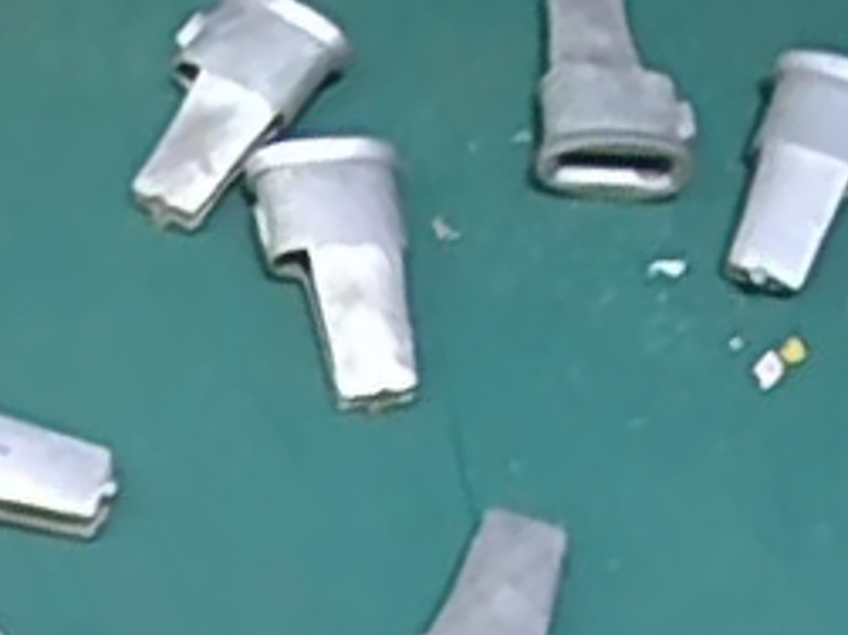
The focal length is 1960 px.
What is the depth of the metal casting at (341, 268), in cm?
44.8
